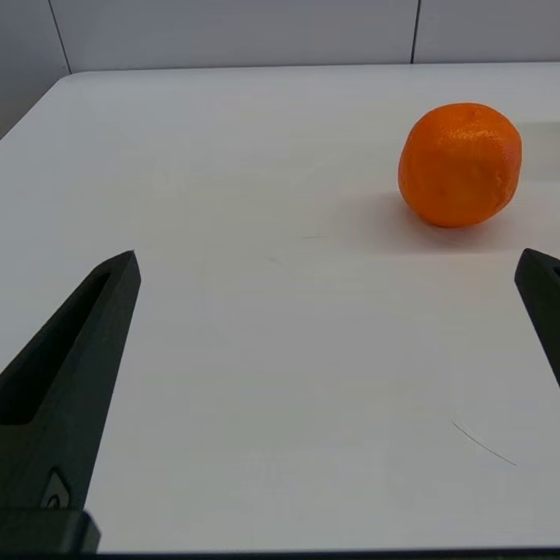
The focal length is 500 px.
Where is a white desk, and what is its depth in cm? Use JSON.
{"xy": [228, 326], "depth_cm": 27.4}
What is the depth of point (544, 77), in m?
0.55
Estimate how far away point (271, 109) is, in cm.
49.3
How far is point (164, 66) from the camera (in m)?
0.59
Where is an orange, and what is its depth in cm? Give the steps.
Position in the image: (460, 164)
Endpoints: (452, 228), (466, 102)
Apparent span = sqrt((466 - 452)**2 + (228 - 102)**2) = 127 px
Real span ~ 7.7 cm
Depth = focal length * real span / apparent span = 500 * 7.7 / 127 = 30.3 cm
